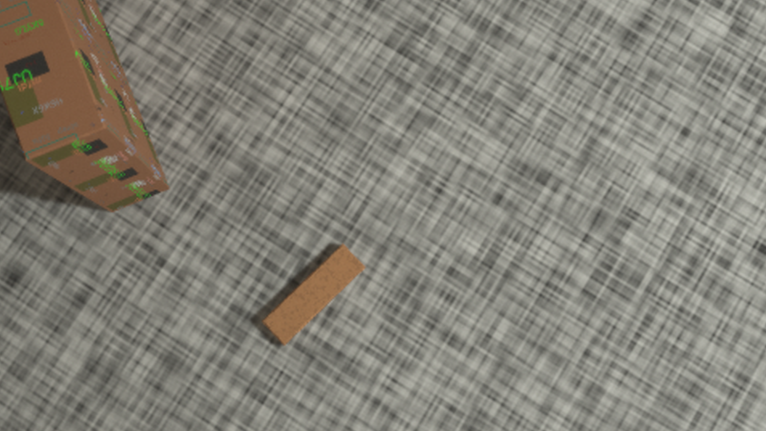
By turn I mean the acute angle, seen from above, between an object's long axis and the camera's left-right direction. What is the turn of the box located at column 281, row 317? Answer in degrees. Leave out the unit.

44

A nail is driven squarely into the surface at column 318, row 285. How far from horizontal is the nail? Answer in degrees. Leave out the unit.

90

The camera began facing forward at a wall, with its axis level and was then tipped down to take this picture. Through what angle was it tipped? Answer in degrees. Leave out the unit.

81

